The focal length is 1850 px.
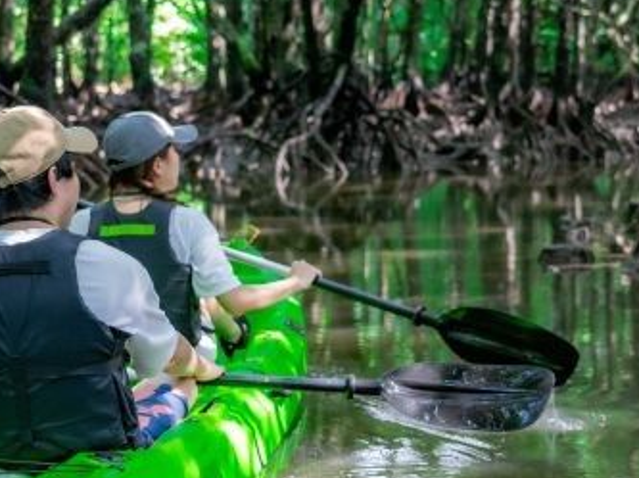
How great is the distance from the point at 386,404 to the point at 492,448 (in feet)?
1.27

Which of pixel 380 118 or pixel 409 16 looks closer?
pixel 380 118

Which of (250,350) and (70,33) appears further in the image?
(70,33)

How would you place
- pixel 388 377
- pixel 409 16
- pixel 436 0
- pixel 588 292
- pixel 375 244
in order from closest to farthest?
pixel 388 377, pixel 588 292, pixel 375 244, pixel 409 16, pixel 436 0

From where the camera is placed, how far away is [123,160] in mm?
5325

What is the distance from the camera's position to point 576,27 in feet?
74.7

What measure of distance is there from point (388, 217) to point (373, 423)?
6.78m

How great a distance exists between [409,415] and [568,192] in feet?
33.2

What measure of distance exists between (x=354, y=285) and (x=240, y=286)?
4.00 metres

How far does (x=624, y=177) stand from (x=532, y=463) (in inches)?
447

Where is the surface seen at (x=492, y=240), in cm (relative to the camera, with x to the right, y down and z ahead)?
(109, 1, 1173)

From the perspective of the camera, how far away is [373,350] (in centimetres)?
786

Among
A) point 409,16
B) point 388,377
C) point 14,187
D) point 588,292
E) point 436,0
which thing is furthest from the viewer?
point 436,0

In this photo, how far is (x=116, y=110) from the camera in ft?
62.3

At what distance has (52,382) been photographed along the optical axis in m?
4.60

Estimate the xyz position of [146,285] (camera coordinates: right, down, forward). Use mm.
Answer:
(-434, 116, 4631)

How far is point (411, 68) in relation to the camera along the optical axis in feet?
68.3

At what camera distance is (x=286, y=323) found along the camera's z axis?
7.29 metres

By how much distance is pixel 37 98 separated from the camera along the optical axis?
12848mm

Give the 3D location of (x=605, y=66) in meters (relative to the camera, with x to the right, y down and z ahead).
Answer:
(4.95, -3.00, 32.16)

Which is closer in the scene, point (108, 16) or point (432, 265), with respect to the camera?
point (432, 265)

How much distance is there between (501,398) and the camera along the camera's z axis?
5351mm

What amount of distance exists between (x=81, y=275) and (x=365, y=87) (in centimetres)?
1543
